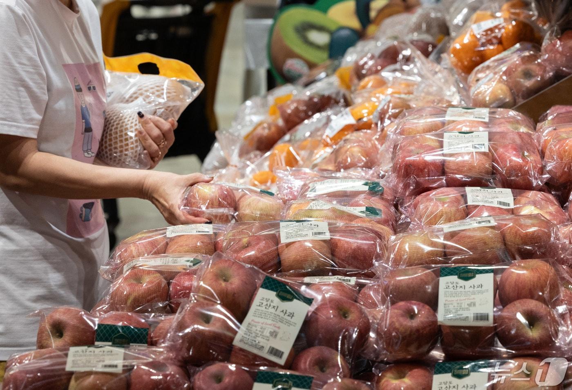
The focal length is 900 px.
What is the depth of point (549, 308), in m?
1.203
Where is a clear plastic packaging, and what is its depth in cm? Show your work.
Pixel: (477, 242)
Endpoints: (387, 248), (557, 235)
Apparent span = sqrt((557 - 387)^2 + (248 - 235)^2) = 170 px
Real span: about 25.0 cm
Depth = focal length * real span / apparent span = 900 * 25.0 / 170 = 132.4 cm
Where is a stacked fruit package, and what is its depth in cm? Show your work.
Pixel: (278, 325)
Endpoints: (178, 311), (367, 334)
Apparent span = sqrt((367 - 178)^2 + (334 - 311)^2) = 190 px
Real span: about 25.3 cm
Depth = focal length * real span / apparent span = 900 * 25.3 / 190 = 119.8 cm
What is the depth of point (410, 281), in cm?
123.8
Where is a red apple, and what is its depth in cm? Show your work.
Pixel: (338, 325)
Endpoints: (307, 321), (369, 330)
Apparent span = sqrt((369 - 307)^2 + (330 - 321)^2) = 63 px
Real span: about 8.4 cm
Depth = focal length * real span / apparent span = 900 * 8.4 / 63 = 120.0 cm
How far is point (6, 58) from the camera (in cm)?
152.6
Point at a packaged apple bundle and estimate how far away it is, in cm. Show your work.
Pixel: (275, 377)
Endpoints: (191, 377), (371, 384)
Apparent span = sqrt((371 - 191)^2 + (384 - 377)^2) = 180 px
Real span: about 23.1 cm
Depth = focal length * real span / apparent span = 900 * 23.1 / 180 = 115.5 cm
